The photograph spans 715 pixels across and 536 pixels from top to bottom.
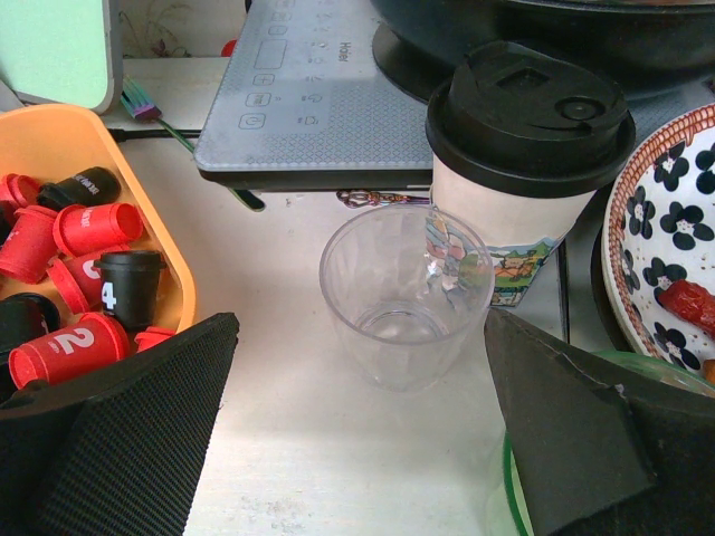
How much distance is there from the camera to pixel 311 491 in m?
0.203

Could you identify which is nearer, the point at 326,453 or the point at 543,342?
the point at 543,342

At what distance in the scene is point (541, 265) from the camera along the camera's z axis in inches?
8.79

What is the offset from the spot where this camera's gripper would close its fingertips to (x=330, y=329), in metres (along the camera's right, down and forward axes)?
(-0.012, 0.016, 0.104)

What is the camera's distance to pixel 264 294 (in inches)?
10.62

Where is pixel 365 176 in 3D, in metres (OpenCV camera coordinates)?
(0.003, -0.059, 0.275)

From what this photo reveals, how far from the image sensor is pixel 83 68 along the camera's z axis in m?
0.294

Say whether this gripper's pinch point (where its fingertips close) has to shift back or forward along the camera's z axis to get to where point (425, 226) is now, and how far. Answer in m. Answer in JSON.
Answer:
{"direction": "forward", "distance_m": 0.062}

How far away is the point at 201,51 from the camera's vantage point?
1.556ft

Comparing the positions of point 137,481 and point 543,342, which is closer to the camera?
point 137,481

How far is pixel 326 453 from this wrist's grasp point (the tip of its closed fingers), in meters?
0.096

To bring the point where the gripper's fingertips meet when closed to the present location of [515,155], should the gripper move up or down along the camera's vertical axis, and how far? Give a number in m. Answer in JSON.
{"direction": "up", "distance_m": 0.062}

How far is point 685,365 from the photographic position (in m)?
0.198

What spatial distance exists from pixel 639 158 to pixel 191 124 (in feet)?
1.086

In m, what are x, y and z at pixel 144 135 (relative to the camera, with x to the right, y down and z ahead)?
(-0.182, -0.114, 0.366)

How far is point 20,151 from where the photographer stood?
294 mm

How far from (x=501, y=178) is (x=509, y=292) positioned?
0.296 ft

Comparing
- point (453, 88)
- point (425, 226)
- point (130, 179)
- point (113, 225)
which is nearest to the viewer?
point (453, 88)

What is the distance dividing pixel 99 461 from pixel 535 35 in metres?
0.234

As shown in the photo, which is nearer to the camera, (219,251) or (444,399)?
(444,399)

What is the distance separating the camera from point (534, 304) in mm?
258

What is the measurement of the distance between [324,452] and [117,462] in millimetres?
146

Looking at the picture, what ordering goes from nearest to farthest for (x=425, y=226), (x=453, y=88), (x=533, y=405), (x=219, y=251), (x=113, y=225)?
(x=533, y=405) → (x=453, y=88) → (x=425, y=226) → (x=113, y=225) → (x=219, y=251)

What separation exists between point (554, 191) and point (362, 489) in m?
0.155

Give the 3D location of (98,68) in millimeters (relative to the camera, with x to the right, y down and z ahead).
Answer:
(-175, -135, 290)

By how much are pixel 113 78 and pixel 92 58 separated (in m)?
0.019

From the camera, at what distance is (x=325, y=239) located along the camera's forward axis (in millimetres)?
293
